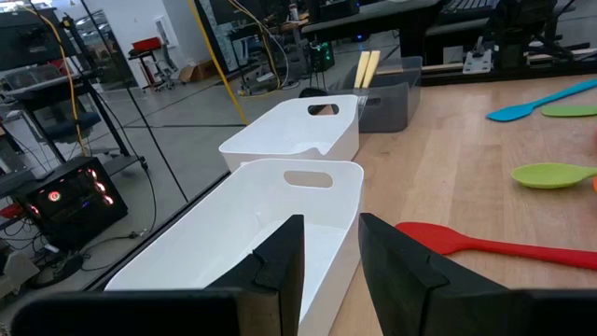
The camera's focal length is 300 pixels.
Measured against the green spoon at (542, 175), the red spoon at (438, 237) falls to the left in the image.
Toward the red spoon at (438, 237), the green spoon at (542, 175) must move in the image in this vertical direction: down.
